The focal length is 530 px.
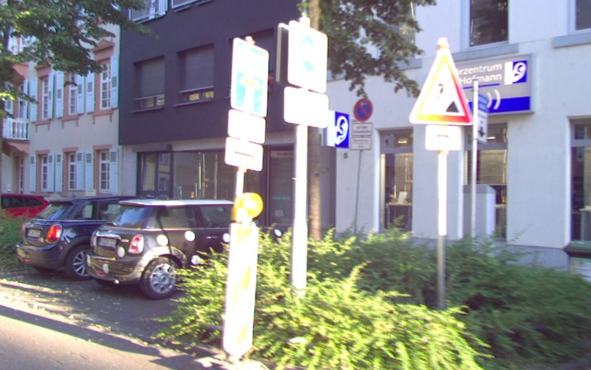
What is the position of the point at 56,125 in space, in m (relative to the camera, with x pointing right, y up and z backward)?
(-10.04, 2.42, -23.20)

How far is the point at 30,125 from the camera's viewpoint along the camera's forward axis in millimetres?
24942

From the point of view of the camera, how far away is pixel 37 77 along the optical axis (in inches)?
966

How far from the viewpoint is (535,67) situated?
9.99 metres

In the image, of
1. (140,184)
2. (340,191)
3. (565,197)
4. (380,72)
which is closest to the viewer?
(380,72)

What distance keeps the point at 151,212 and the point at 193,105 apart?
9210 millimetres

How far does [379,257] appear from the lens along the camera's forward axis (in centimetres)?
613

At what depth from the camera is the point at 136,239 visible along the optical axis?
25.4 feet

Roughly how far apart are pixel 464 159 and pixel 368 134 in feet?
9.94

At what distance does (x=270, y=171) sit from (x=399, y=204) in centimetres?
522

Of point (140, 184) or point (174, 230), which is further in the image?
point (140, 184)

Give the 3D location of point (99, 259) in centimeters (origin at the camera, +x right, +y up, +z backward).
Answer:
(-283, -105, -796)

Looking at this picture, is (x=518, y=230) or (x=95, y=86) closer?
(x=518, y=230)

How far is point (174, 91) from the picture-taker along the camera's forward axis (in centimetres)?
1745

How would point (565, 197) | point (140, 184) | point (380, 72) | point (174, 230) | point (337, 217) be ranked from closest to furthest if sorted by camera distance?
1. point (380, 72)
2. point (174, 230)
3. point (565, 197)
4. point (337, 217)
5. point (140, 184)

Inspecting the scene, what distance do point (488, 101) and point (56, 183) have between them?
18.8 meters

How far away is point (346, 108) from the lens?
13.1 metres

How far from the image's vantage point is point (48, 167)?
23.5 m

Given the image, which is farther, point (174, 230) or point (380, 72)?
point (174, 230)

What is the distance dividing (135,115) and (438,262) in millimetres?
14796

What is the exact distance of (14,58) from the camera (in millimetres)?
11565

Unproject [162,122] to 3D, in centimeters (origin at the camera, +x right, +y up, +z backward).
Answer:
(-435, 198, -1777)

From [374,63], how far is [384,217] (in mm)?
6187
